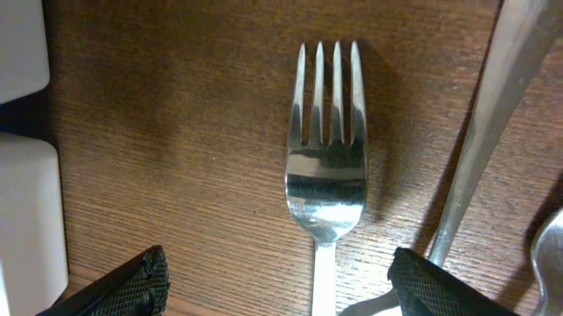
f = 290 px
**Question:** Suppose the long metal handle near x=479, y=140 were carried across to the other side of the gripper. Would the gripper then be to the left of it, as the camera sees it?
**Answer:** no

**Question:** Would the long metal handle near x=479, y=140 be in the half of this photo touching the neighbouring image if the neighbour went on the left?
**Answer:** no

